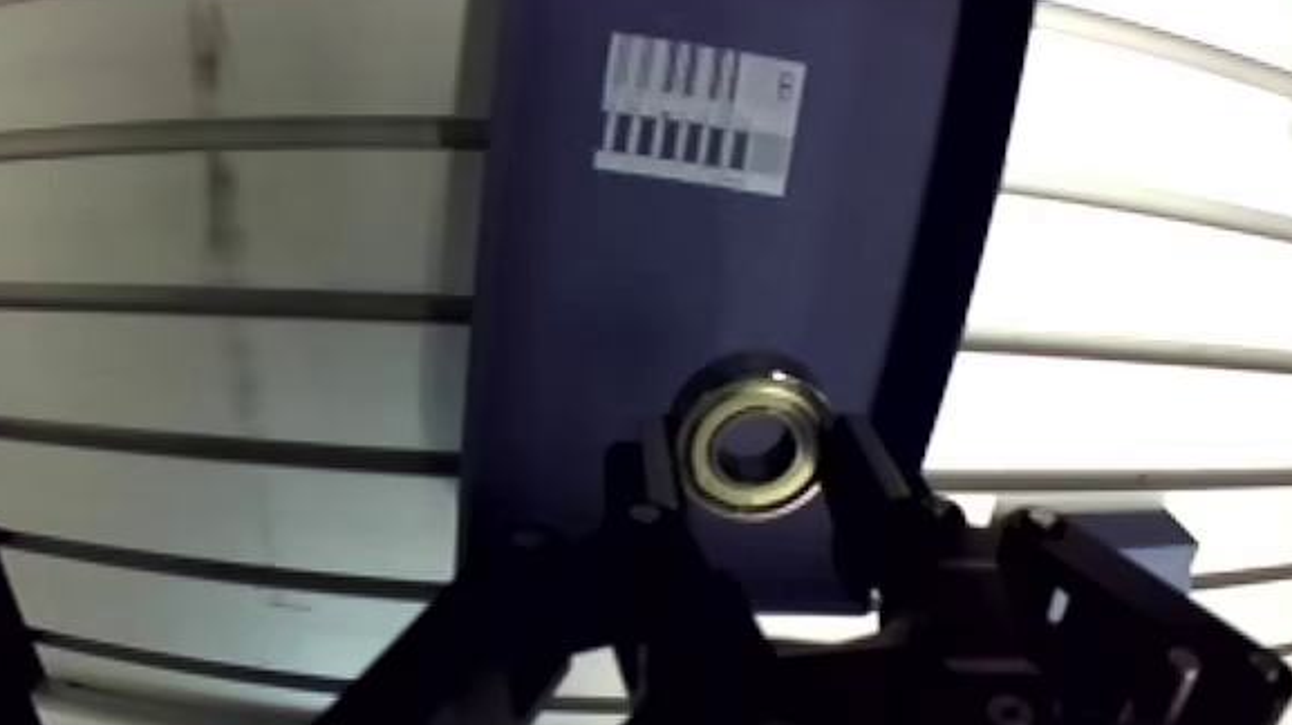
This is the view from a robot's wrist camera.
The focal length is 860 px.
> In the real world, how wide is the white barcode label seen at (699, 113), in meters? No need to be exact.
~0.05 meters
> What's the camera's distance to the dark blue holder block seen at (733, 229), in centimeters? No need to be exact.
~22 centimeters
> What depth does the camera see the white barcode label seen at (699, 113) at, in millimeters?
~212 millimeters
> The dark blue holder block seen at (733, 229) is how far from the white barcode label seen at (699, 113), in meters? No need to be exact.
~0.03 meters
